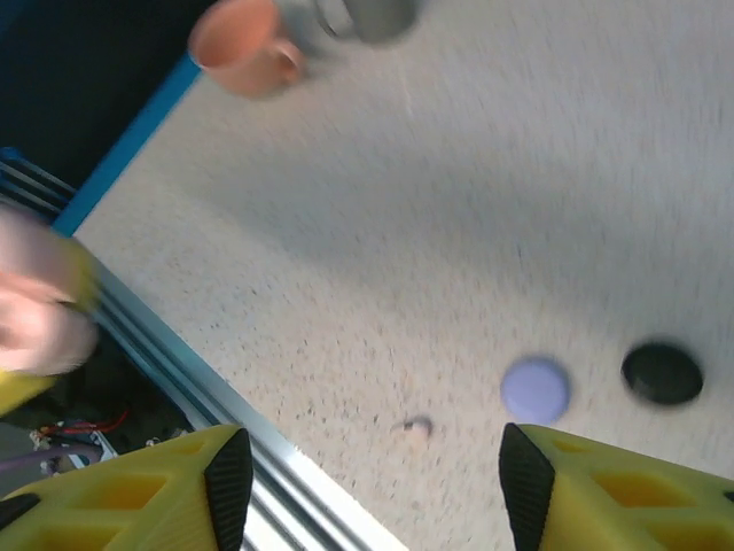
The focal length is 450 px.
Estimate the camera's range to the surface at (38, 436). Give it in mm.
406 millimeters
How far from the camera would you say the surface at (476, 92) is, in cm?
46.9 centimeters
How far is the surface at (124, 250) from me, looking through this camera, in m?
0.566 meters
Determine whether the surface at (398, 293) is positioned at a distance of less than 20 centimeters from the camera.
no
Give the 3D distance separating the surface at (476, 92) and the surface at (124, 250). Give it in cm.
46.2 centimeters
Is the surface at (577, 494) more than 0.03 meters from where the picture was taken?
yes
